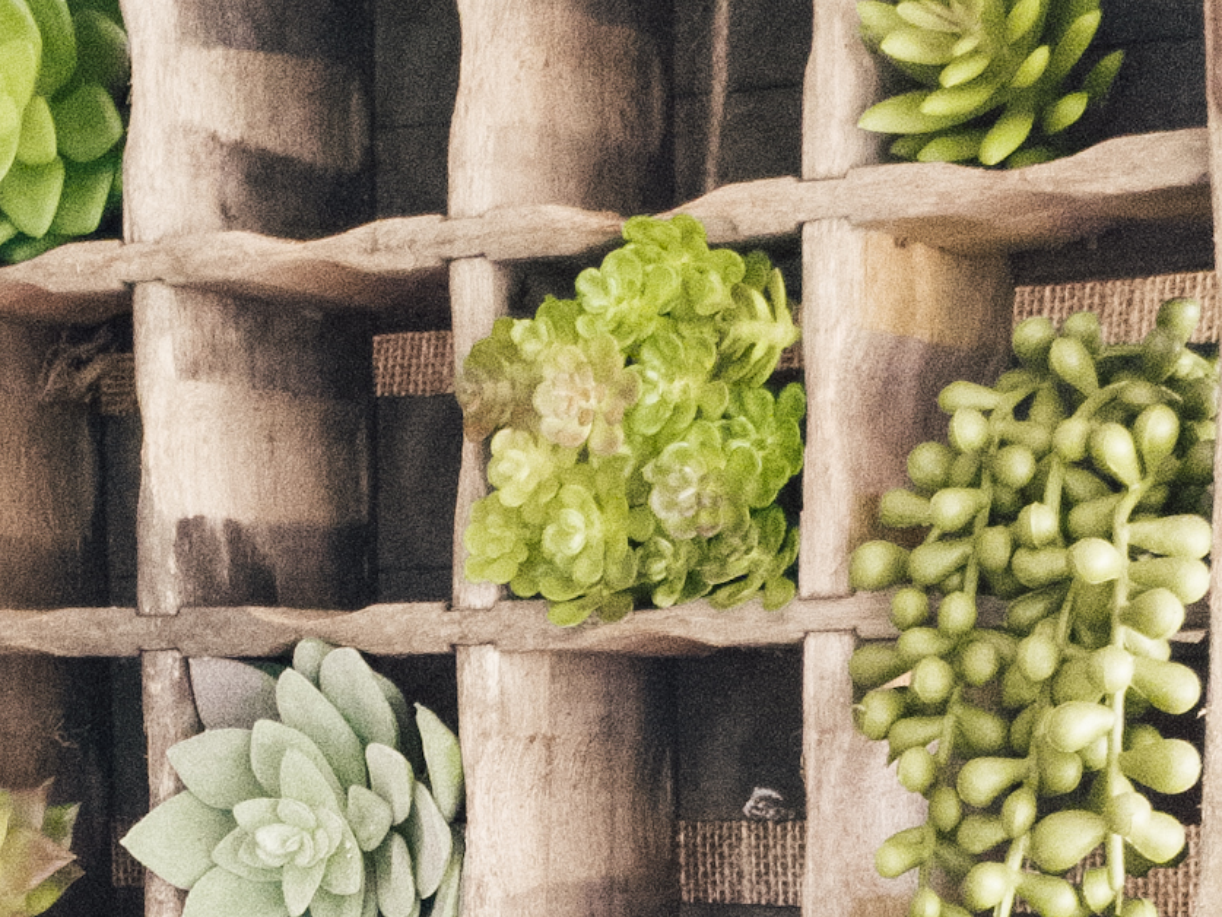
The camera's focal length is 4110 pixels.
(1) Estimate depth: the pale green succulent rosette at [311, 822]. Report lengths in mm.
Solution: 857 mm
(2) Is the spot at pixel [254, 47] more than 500 mm from where the picture was taken? True or false?
Solution: true
(3) Measure the straight-line distance from the spot at pixel [203, 762] to the spot at pixel [961, 852]. Report lengths in mm.
Solution: 166 mm
(4) Could you tell me how far apart the green hydrangea-like succulent at [641, 434] and the pale green succulent rosette at [311, 822] really are (mm)?
Solution: 108 mm
(5) From the camera's point of view, is the string of pearls plant at [1041, 811] more than 400 mm away? True or false?
Solution: true
(6) Could you estimate how far the green hydrangea-like succulent at [641, 434] is from the camera (mm)?
Solution: 818 mm
(7) Depth of the rustic wooden crate from the viewer (mm)?
Solution: 842 mm
(8) How long would a straight line from the string of pearls plant at [1041, 811] to the rustic wooden crate at [465, 192] be (mm)?
Solution: 172 mm
